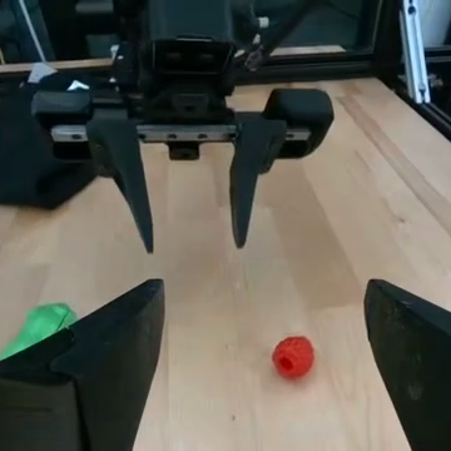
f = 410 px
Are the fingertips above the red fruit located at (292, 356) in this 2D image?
Yes.

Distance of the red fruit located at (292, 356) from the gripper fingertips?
138 mm.

